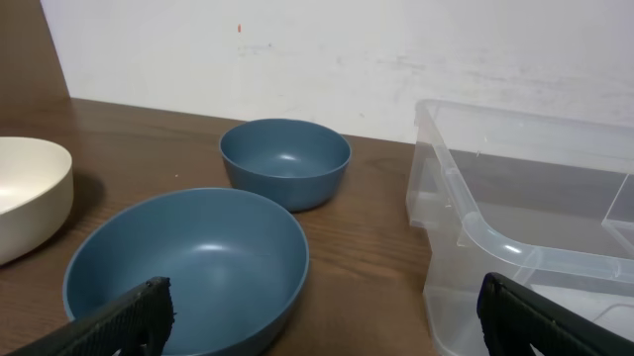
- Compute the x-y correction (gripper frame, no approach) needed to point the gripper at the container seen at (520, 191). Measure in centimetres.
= right 27.5 / down 13.6
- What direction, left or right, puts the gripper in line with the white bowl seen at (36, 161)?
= left
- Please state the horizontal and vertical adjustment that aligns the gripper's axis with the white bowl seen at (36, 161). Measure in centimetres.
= left 31.1 / down 6.5
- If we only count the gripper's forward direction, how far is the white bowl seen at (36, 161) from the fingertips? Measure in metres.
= 0.250
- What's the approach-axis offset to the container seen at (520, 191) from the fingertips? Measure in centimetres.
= 31.5
